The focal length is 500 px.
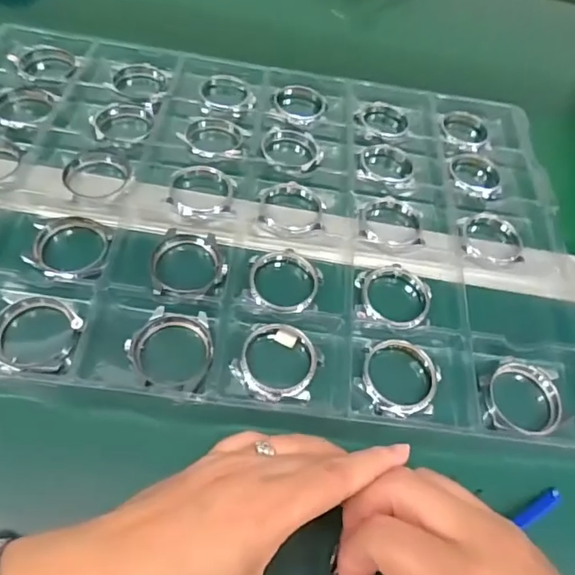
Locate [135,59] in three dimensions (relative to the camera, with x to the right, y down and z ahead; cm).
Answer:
(-13.2, -19.8, 43.6)

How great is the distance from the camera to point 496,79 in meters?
0.78

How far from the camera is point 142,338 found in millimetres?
283

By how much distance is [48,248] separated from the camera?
314 millimetres

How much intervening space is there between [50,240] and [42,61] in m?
0.20

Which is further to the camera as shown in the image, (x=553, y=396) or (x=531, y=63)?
(x=531, y=63)

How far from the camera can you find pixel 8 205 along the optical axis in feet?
1.03

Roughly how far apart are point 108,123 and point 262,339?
0.734ft

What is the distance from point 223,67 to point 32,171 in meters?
0.19

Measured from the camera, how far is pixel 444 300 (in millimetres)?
340

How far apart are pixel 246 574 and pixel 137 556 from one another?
0.04m

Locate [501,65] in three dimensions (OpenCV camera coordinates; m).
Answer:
(0.324, -0.337, 0.762)

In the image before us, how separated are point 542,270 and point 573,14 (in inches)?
20.16

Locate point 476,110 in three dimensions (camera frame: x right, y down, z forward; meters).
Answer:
(0.170, -0.159, 0.452)

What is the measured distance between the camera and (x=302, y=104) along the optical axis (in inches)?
17.33

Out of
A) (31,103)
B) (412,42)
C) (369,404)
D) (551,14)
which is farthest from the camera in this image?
(412,42)

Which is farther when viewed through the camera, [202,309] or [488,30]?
[488,30]

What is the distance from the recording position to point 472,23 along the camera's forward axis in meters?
0.75

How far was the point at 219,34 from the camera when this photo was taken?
683 millimetres

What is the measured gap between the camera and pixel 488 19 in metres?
0.74

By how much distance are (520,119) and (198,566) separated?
0.41 meters

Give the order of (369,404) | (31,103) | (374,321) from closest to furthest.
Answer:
(369,404) → (374,321) → (31,103)

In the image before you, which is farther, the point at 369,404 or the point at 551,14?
the point at 551,14
